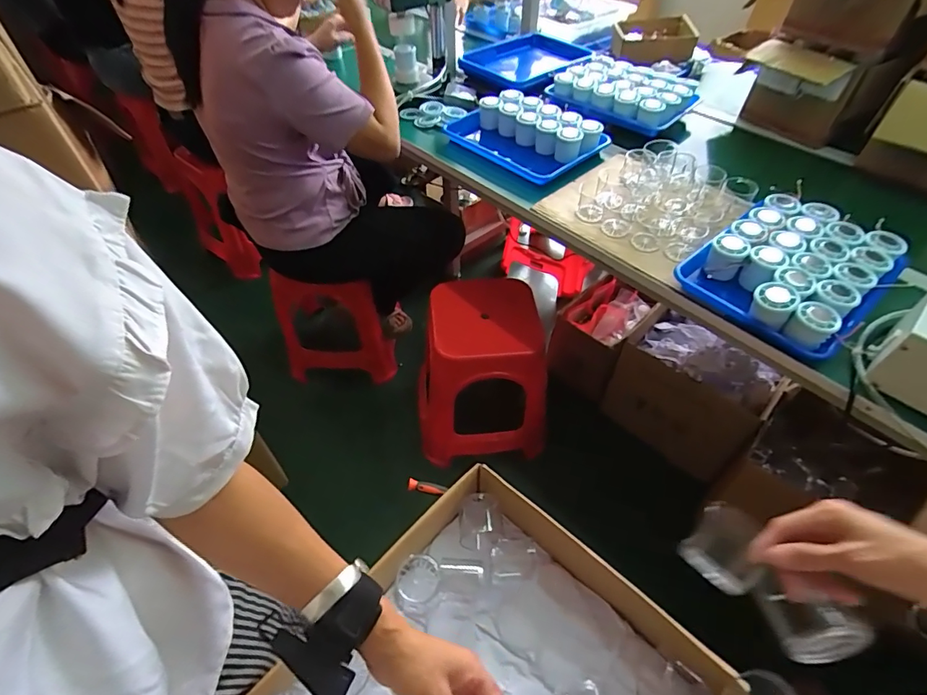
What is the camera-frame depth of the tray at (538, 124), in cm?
111.1
